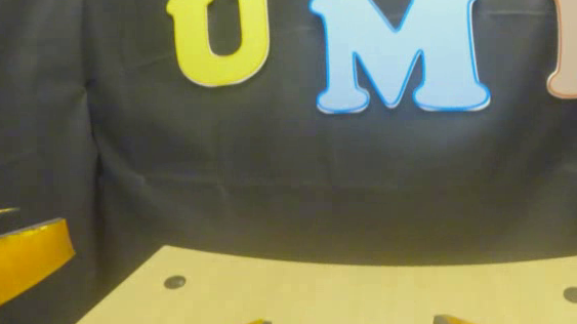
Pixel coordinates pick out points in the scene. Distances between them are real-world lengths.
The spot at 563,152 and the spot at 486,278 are 0.357 metres apart.
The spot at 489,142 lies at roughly 0.573 metres from the camera.
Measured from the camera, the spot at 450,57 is 0.562 metres away.
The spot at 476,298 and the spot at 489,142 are 0.359 metres apart.
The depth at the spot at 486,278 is 0.537 metres.
